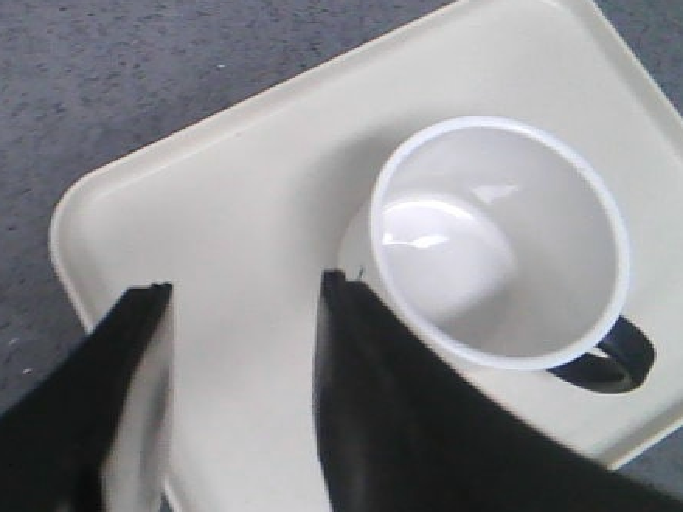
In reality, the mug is 9.8 cm wide.
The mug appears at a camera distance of 35.8 cm.
